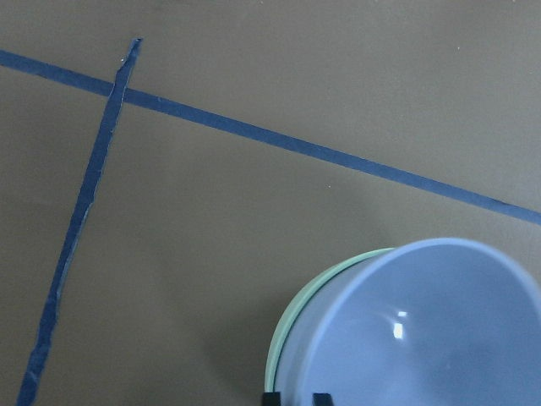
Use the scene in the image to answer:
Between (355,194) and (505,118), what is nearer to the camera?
(355,194)

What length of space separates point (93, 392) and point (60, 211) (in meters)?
0.110

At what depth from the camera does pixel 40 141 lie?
24.0cm

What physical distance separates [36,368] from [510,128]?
375mm

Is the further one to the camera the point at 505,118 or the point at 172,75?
the point at 505,118

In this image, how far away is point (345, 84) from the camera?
0.941ft

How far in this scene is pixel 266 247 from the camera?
0.864 feet

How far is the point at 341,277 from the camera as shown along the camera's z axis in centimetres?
20.9

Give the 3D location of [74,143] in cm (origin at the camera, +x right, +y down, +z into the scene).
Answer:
(-12.2, -3.8, 24.4)

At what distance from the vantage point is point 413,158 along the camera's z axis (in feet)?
0.960

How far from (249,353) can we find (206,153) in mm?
134

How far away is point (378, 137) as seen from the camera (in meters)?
0.288

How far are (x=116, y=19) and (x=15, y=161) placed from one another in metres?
0.111

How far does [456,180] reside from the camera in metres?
0.300

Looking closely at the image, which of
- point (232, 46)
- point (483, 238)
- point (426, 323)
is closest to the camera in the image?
point (426, 323)

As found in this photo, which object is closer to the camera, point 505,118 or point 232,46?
point 232,46

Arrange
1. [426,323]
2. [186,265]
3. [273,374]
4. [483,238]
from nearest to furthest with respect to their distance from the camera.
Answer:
1. [273,374]
2. [426,323]
3. [186,265]
4. [483,238]

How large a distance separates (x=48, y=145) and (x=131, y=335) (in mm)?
127

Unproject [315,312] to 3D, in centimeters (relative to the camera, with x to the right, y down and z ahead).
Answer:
(2.3, 5.5, 20.1)

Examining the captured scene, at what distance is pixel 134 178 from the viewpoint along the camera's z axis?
249 millimetres

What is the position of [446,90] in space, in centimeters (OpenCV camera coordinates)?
(13.7, -8.9, 30.6)

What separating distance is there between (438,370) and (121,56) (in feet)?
0.901

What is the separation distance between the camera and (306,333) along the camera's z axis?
0.645ft
